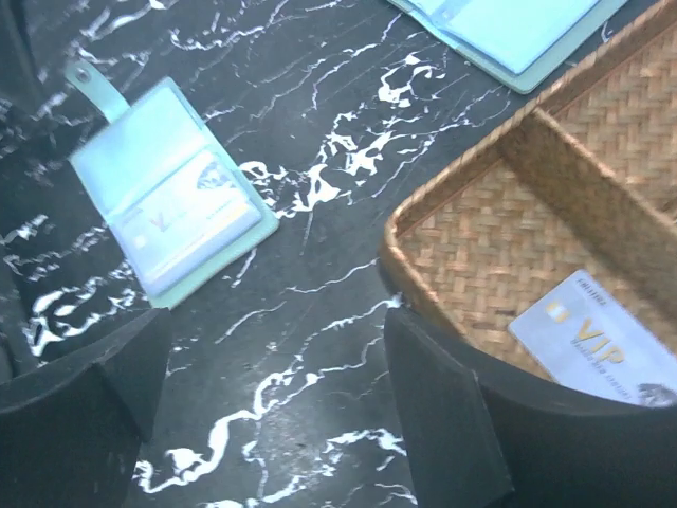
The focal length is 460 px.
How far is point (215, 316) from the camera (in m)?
0.308
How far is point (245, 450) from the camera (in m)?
0.282
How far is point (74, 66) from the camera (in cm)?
34.5
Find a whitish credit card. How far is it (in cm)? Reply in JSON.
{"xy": [190, 217], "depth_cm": 30.8}
